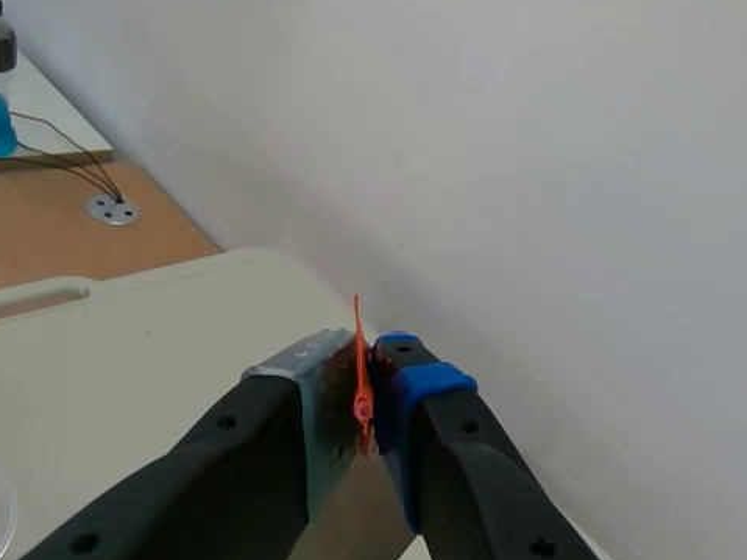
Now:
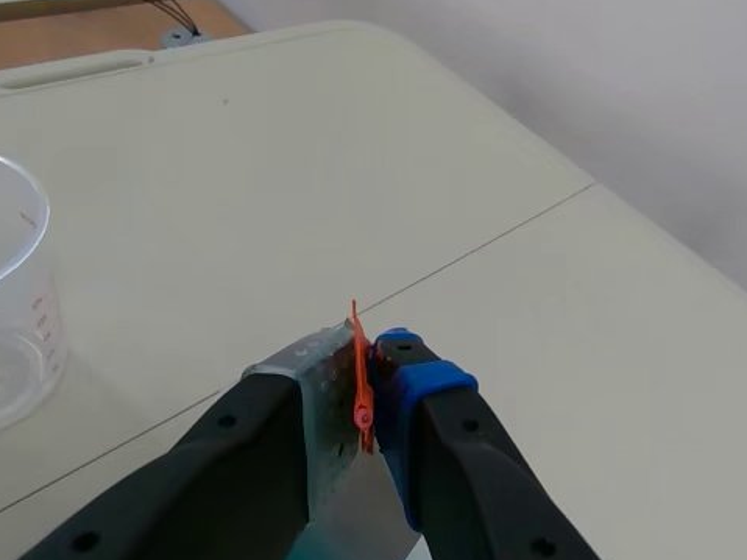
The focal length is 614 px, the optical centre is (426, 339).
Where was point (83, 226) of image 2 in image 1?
[16, 464]
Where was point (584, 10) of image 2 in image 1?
[451, 257]
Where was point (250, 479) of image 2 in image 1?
on the gripper
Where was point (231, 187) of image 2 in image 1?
[146, 423]
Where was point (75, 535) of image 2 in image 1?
on the gripper
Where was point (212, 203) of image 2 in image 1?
[129, 439]
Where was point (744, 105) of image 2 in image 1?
[565, 350]
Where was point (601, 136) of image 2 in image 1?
[461, 350]
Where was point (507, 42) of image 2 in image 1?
[391, 265]
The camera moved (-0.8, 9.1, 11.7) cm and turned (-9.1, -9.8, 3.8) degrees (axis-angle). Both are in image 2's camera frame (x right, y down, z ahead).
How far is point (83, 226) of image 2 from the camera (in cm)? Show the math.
In image 1: (16, 464)
Lens distortion: small
Without the rotation = (16, 464) rotated by (9.1, 9.8, -3.8) degrees = (165, 379)
Disparity in y = 379 - 226 = 153 px
Pixels from centre = 379 - 339 = 40 px
Depth = (focal length · move down - pixels from centre · move ahead) / disparity = (614 · 9.1 - 40 · 11.7) / 153 = (5587.4 - 468) / 153 = 5119.4 / 153 = 33.5 cm
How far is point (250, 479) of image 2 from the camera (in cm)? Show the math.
In image 1: it moves with the camera, so can't triangulate
Depth by eye ≈ 8.6 cm
